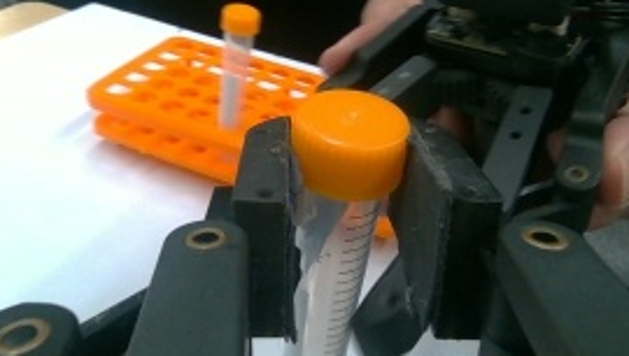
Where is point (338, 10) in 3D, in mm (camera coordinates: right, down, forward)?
(51, -362, 1077)

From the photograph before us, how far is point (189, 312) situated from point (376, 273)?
26.9 cm

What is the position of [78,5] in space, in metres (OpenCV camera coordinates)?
(-0.691, -0.504, 1.418)

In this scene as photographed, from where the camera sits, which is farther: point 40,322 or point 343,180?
point 343,180

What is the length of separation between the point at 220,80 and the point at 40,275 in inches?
7.43

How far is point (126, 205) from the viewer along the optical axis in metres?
0.333

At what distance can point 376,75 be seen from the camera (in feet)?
0.609

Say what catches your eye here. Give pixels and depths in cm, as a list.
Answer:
- orange cap (350, 147): 8.8 cm

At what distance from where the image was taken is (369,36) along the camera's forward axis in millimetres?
195

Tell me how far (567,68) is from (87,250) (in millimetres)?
270

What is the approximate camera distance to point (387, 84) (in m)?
0.172

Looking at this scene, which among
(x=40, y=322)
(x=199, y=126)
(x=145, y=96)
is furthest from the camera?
(x=145, y=96)

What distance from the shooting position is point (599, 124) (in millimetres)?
133

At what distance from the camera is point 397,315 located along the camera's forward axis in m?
0.123

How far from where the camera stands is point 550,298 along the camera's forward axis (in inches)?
2.31

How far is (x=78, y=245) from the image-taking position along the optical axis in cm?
30.2

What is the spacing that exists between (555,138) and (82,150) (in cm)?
33.1
